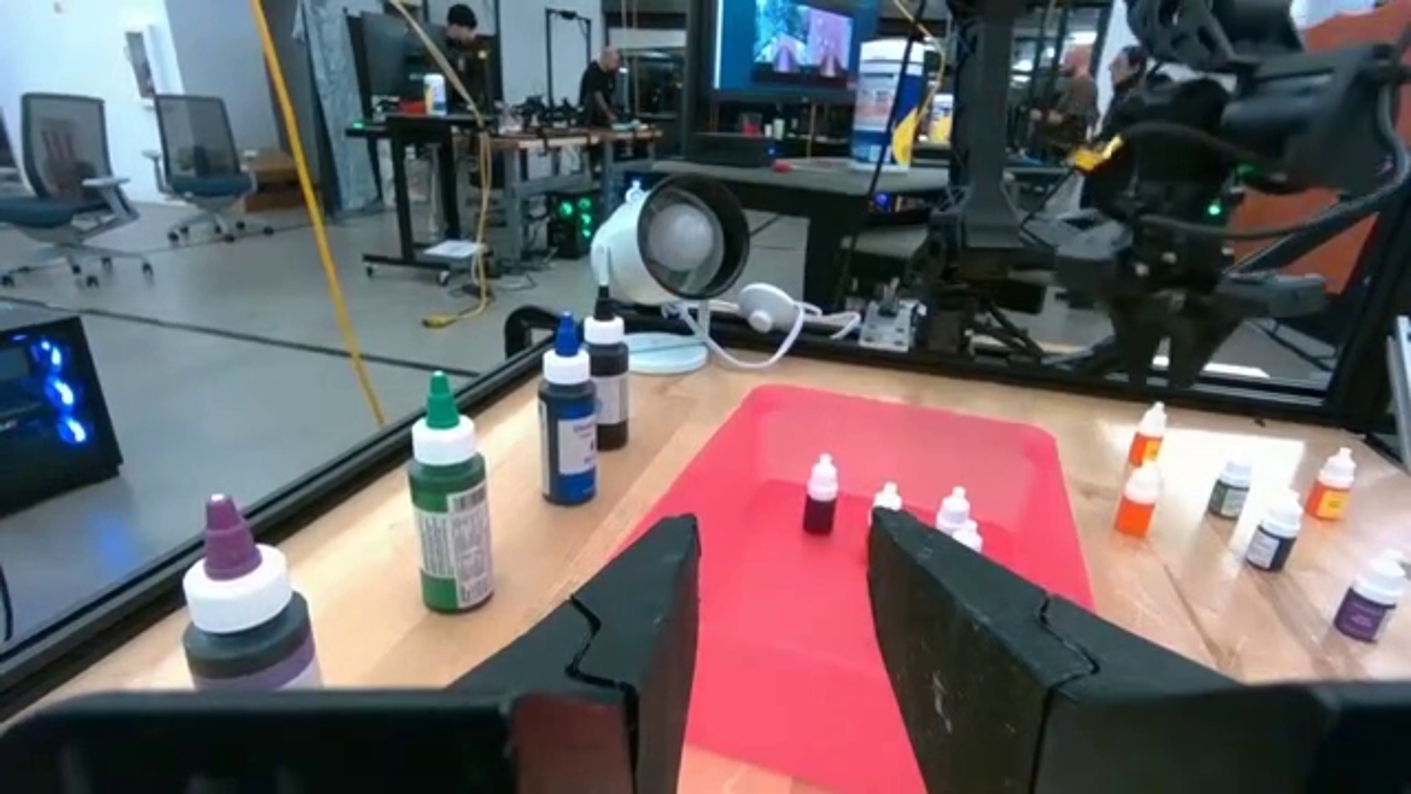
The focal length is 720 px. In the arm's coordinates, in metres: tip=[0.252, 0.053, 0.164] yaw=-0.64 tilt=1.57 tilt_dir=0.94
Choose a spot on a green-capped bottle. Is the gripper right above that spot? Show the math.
Green-capped bottle: at (448, 462)
Spot straight below the gripper: below the picture
Offset right in the picture ≈ -0.125 m
Offset up in the picture ≈ 0.194 m
Picture right, in the arm's axes = (cos(yaw), sin(yaw)) = (cos(-0.64), sin(-0.64)) = (0.802, -0.597)
Picture up, in the arm's axes = (-sin(yaw), cos(yaw)) = (0.597, 0.802)
Move = offset right · picture right + offset up · picture up = -0.125 · (0.802, -0.597) + 0.194 · (0.597, 0.802) = (0.016, 0.230) m
Goal = tip + move = (0.252, 0.053) + (0.016, 0.230) = (0.268, 0.283) m
Distance to move = √(0.016² + 0.230²) = 0.231 m
Lined up (within 0.02 m)? 0.231 ≥ 0.02, so no
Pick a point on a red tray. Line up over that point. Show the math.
Red tray: at (796, 713)
Spot straight below the gripper: below the picture
Offset right in the picture ≈ 0.029 m
Offset up in the picture ≈ 0.112 m
Picture right, in the arm's axes = (cos(yaw), sin(yaw)) = (cos(-0.64), sin(-0.64)) = (0.802, -0.597)
Picture up, in the arm's axes = (-sin(yaw), cos(yaw)) = (0.597, 0.802)
Move = offset right · picture right + offset up · picture up = 0.029 · (0.802, -0.597) + 0.112 · (0.597, 0.802) = (0.090, 0.073) m
Goal = tip + move = (0.252, 0.053) + (0.090, 0.073) = (0.342, 0.126) m
Distance to move = √(0.090² + 0.073²) = 0.116 m
Lined up before moving (within 0.02 m)? 0.116 ≥ 0.02, so no
